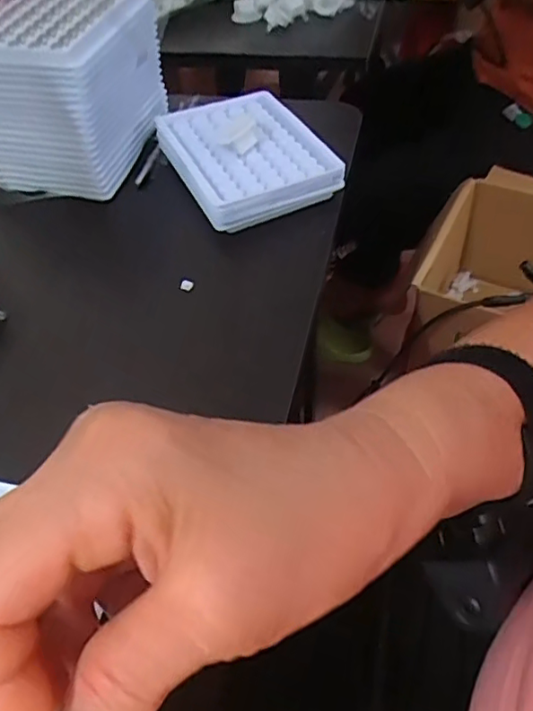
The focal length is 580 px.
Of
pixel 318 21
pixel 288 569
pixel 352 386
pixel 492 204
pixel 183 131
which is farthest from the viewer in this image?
pixel 352 386

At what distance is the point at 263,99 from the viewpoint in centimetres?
45.9

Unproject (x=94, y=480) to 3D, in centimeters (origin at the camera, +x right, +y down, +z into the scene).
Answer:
(-3.9, 2.8, 13.1)

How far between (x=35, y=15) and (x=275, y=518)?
1.341 feet

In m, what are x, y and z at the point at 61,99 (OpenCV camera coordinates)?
(-0.133, -0.167, 0.379)

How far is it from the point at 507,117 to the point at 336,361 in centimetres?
61.6

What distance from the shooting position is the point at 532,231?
2.371 ft

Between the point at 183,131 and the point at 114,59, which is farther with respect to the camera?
the point at 183,131

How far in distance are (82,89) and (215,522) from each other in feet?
1.090

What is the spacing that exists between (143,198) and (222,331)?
122 mm

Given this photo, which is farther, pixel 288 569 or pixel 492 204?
pixel 492 204

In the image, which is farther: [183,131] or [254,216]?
[183,131]

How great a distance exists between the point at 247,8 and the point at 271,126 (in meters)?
0.253

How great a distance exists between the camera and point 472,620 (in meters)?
0.239

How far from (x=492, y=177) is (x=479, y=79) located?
0.423 ft

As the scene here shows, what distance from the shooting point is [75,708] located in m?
0.148

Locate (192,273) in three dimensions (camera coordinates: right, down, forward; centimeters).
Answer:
(-5.8, -6.4, 45.7)

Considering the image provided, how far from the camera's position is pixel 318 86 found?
0.621m

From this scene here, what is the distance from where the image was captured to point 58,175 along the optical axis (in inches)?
16.86

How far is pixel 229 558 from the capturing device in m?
0.131

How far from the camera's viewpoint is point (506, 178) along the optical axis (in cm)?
72.0

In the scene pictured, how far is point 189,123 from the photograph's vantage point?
0.445m

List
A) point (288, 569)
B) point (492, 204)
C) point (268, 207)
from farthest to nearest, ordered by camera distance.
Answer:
1. point (492, 204)
2. point (268, 207)
3. point (288, 569)
